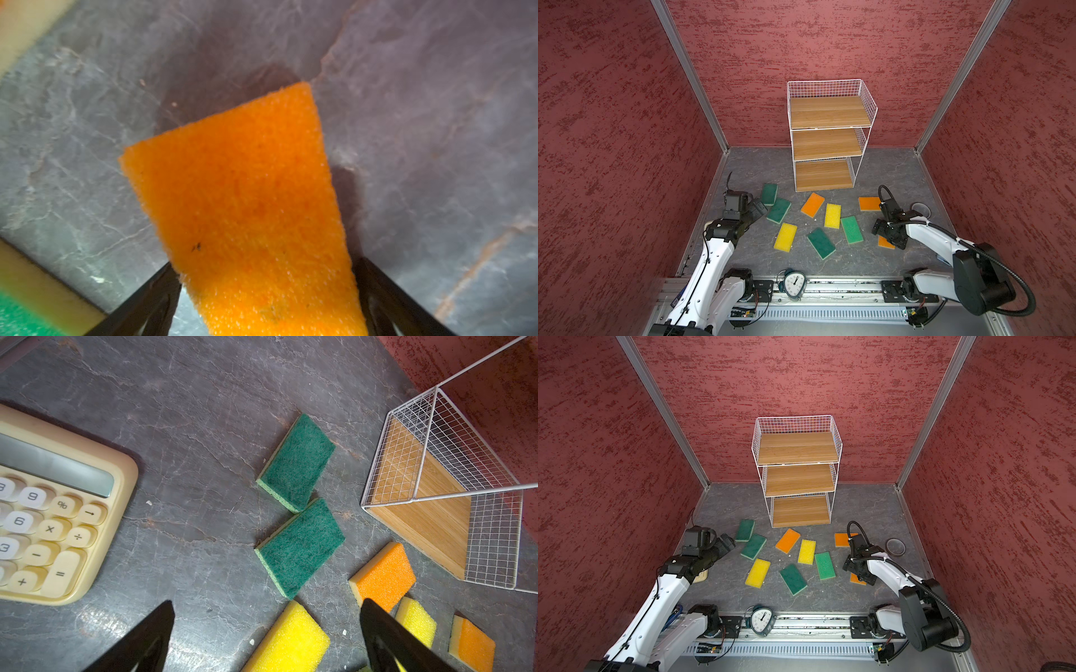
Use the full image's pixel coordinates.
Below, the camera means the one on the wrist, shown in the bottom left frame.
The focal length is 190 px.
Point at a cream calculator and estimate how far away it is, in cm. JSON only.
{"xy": [58, 510], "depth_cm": 15.3}
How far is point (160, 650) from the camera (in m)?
0.08
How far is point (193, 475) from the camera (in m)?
0.22
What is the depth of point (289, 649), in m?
0.23
